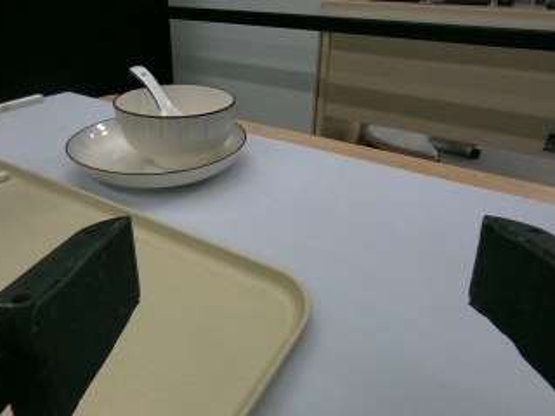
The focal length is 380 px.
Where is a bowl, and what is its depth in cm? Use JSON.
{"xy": [176, 141], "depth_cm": 33.5}
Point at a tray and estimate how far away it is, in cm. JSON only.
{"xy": [219, 318], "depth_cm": 22.2}
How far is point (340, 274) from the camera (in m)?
0.26
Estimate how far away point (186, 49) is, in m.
1.74
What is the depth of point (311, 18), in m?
1.16
